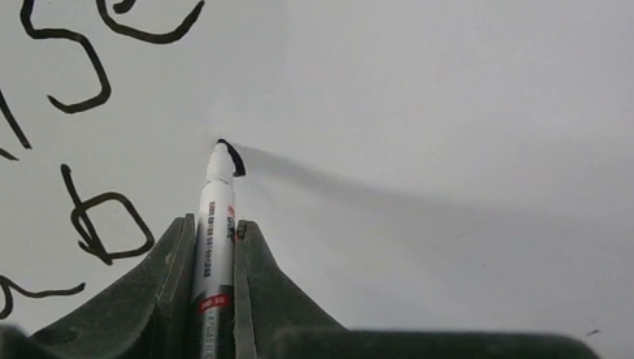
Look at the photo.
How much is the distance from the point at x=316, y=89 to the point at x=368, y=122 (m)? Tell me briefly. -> That's roughly 0.022 meters.
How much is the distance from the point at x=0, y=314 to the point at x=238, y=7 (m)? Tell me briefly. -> That's roughly 0.153 meters.
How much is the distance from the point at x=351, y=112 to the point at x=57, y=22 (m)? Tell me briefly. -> That's roughly 0.099 meters.
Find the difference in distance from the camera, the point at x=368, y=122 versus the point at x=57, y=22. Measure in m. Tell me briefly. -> The point at x=368, y=122 is farther by 0.030 meters.
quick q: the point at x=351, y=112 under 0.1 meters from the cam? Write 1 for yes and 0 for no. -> 0
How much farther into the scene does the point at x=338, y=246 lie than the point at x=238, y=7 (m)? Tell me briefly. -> By about 0.045 meters.
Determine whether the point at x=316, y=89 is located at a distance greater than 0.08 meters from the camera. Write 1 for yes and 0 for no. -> 1
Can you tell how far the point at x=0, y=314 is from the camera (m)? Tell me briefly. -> The point at x=0, y=314 sits about 0.211 meters away.
